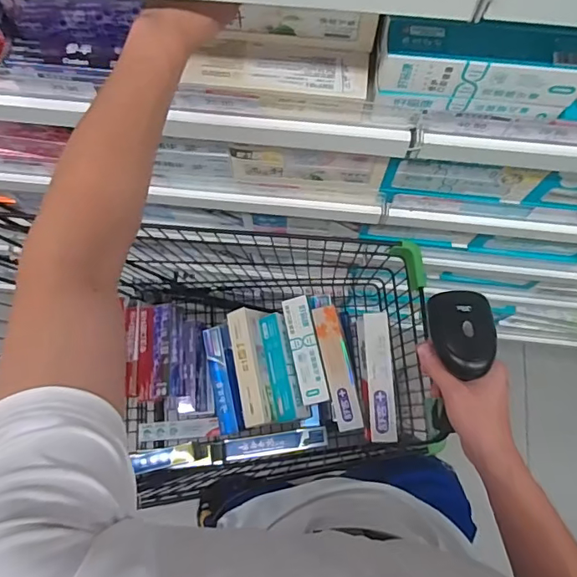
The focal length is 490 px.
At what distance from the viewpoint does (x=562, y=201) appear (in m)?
0.73

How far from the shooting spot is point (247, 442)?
1007 millimetres

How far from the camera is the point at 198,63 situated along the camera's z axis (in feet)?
1.84

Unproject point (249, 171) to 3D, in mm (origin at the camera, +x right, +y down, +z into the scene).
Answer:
(-59, -178, 742)

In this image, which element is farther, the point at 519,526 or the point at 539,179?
the point at 539,179

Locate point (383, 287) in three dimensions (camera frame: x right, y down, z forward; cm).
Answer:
(19.9, -0.3, 102.4)

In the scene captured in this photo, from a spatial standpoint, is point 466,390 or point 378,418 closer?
point 466,390

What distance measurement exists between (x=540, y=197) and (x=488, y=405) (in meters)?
0.40

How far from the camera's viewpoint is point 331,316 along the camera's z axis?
935 millimetres

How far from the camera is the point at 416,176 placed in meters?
0.71

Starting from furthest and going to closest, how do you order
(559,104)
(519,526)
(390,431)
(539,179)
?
(390,431) → (539,179) → (559,104) → (519,526)

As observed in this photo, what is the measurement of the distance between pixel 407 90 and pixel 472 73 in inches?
2.71

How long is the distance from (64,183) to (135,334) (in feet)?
2.37

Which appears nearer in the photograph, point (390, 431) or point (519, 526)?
point (519, 526)

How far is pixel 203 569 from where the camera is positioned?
251mm

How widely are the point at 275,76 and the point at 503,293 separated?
885 mm

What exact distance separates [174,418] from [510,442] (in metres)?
0.78

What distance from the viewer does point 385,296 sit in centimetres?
100.5

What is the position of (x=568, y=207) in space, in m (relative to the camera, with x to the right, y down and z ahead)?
(0.430, -0.124, 0.748)

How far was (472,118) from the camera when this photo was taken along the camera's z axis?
0.56 metres

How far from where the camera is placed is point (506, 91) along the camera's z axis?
1.714ft

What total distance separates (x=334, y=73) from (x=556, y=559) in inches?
21.00

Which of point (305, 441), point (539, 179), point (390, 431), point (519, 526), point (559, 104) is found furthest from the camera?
point (305, 441)
